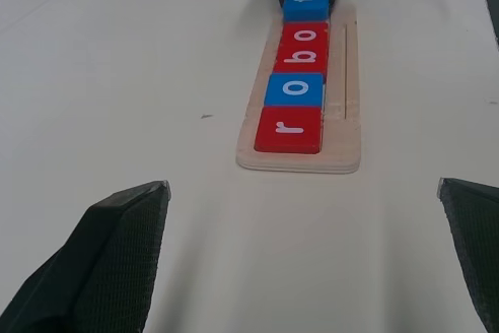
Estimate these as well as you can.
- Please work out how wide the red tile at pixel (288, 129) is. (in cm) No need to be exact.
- roughly 3 centimeters
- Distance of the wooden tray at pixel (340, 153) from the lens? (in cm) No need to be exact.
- Maybe 19 centimeters.
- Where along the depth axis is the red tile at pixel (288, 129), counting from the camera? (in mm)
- 197 millimeters or so.
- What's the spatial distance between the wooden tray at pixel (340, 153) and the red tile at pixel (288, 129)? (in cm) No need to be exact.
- roughly 3 centimeters
